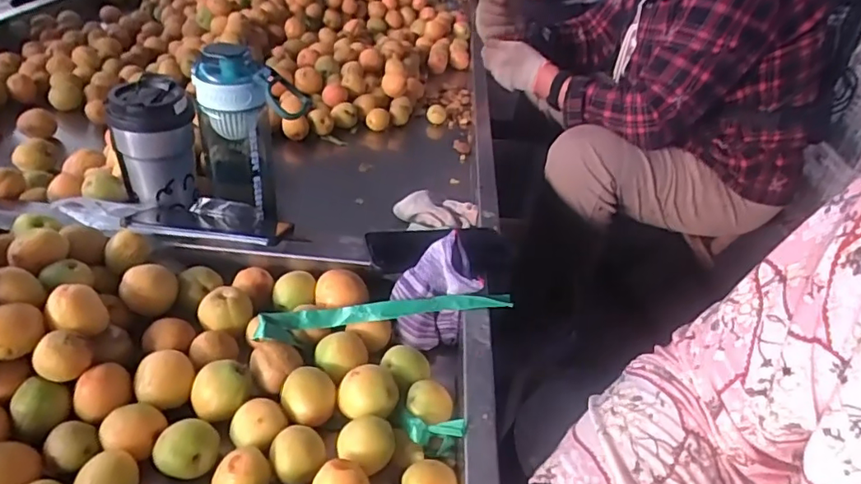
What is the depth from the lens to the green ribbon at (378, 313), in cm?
53.5
